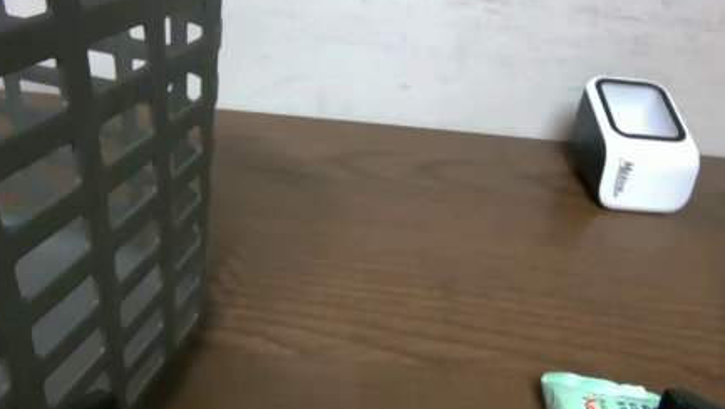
Operator: How far do you reckon the spot at pixel [409, 86] is from the spot at pixel [277, 257]? I need it in mm. Answer in JSON.
Robot: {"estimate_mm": 287}
Operator: Which is the more distant of the spot at pixel [481, 91] and the spot at pixel [54, 2]? Answer in JSON.
Robot: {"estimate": "spot at pixel [481, 91]"}
Operator: Taking depth into account, what's the distance between the spot at pixel [481, 91] and the spot at pixel [369, 128]? I need it in mm. Answer in JSON.
Robot: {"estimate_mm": 128}
Operator: distance camera the spot at pixel [369, 128]
I need it in mm. Answer in JSON.
Robot: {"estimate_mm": 599}
Operator: How much is the distance from the spot at pixel [694, 118] to the spot at pixel [519, 327]? I need it in mm. Answer in JSON.
Robot: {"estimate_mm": 407}
Operator: What distance is the spot at pixel [694, 118] from the camera at? I need it in mm. Answer in JSON.
Robot: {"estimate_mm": 594}
Operator: Check whether the spot at pixel [519, 327] lies at a greater depth than the spot at pixel [409, 86]. Answer in JSON.
Robot: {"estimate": false}
